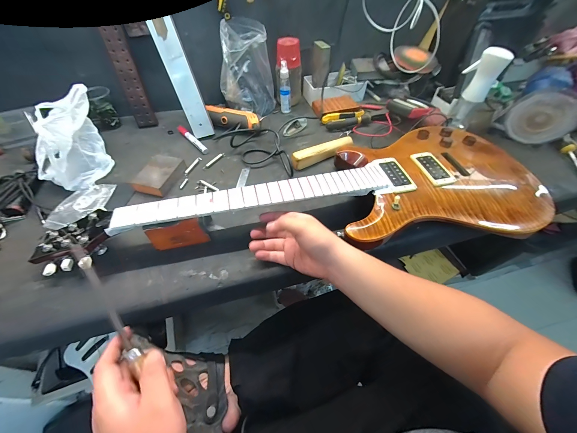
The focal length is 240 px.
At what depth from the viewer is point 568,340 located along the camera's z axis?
1303 mm

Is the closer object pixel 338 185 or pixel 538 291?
pixel 338 185

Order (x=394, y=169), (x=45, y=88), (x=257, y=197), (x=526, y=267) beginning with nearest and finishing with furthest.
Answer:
(x=257, y=197) < (x=394, y=169) < (x=45, y=88) < (x=526, y=267)

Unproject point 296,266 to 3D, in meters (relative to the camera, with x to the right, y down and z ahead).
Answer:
(0.014, 0.083, 0.409)

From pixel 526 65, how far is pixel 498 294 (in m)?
1.15

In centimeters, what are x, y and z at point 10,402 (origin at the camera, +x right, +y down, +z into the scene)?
(-76.9, 51.5, 67.4)

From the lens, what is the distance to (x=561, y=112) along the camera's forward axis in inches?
19.91

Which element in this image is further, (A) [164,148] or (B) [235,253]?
(A) [164,148]

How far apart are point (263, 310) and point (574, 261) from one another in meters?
1.54

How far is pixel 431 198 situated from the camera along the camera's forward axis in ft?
1.48

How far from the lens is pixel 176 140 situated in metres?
0.65

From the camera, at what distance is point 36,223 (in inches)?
18.93

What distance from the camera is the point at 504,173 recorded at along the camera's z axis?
1.759 feet

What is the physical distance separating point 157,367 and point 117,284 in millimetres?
194

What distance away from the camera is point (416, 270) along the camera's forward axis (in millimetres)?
1172

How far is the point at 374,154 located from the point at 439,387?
0.45 m

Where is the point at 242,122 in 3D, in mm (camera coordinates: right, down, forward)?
(-120, -247, 639)

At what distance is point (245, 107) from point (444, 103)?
58.5 cm

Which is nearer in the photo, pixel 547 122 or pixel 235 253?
pixel 235 253

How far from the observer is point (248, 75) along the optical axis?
26.23 inches

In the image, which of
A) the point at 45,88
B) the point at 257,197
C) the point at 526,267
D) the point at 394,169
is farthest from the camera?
the point at 526,267

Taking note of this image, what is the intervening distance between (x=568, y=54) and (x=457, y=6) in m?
0.44

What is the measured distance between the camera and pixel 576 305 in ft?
3.90
